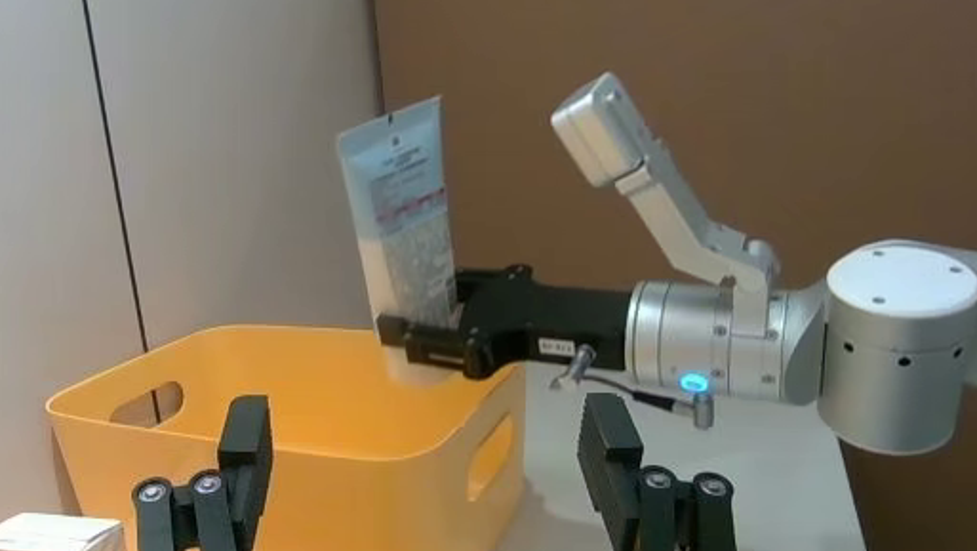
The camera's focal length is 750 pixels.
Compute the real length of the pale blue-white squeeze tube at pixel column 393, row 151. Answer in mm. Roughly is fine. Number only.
118
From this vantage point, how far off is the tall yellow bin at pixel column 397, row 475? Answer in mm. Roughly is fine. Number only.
381
